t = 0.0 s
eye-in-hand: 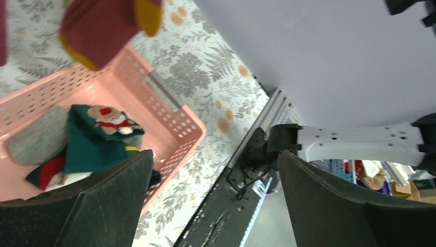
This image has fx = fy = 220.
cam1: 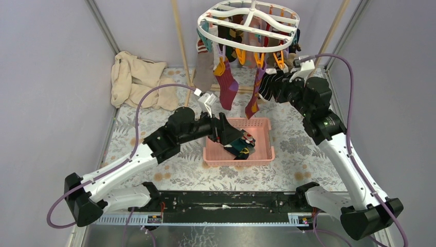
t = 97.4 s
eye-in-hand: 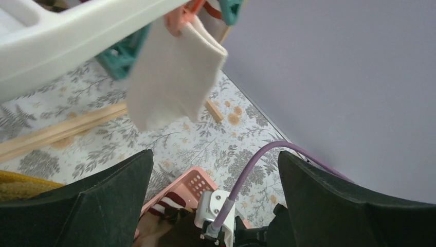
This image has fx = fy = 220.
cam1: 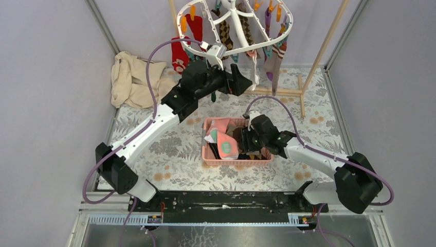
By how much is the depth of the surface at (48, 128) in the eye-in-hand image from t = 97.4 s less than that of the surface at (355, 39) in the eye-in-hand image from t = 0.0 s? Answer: 17.0 cm
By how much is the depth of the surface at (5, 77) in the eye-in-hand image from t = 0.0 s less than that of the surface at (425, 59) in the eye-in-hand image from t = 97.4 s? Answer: 16.3 cm
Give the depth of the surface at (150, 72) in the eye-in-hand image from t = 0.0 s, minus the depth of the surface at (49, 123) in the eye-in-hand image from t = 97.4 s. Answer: -6.1 cm
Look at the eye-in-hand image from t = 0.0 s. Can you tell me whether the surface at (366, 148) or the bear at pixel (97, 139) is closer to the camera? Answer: the bear at pixel (97, 139)
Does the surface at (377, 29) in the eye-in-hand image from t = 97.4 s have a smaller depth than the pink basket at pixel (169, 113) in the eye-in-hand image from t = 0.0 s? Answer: no
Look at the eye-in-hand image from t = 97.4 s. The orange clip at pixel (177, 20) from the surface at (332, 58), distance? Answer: approx. 55.5 cm
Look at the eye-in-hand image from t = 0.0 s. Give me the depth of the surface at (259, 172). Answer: approx. 55.5 cm
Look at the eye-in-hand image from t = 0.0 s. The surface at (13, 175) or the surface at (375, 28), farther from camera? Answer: the surface at (375, 28)
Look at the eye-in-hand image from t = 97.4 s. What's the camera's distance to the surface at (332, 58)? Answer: approx. 58.9 cm
